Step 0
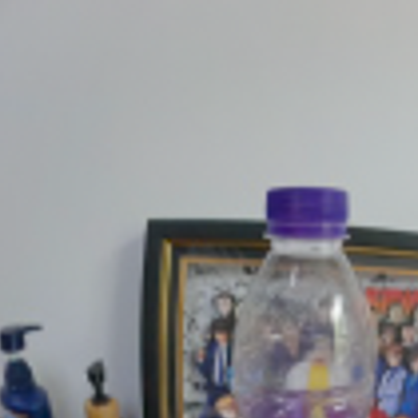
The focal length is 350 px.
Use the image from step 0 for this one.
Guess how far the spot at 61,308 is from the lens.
About 18.2 inches
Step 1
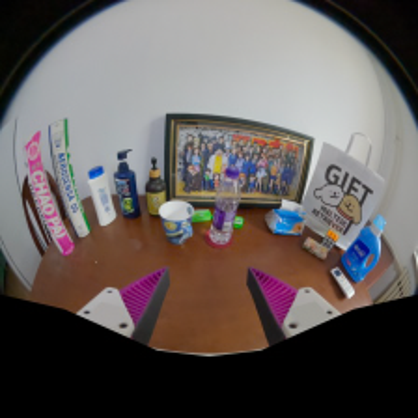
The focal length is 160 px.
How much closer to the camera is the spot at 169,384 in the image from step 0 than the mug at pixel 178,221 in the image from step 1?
2.1 inches
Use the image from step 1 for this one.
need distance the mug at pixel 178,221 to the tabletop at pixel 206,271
About 5.9 inches
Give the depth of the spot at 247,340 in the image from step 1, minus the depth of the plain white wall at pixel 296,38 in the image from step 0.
-7.5 inches
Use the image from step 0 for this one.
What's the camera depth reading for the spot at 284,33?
About 17.6 inches
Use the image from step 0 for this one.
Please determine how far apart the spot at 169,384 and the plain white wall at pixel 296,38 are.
About 18.5 inches
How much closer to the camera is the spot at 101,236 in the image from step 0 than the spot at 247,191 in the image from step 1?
7.1 inches
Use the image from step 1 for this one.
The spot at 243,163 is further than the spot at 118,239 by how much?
About 5.6 inches
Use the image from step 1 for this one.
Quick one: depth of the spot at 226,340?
About 9.9 inches
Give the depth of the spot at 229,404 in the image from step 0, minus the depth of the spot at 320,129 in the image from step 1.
-10.2 inches
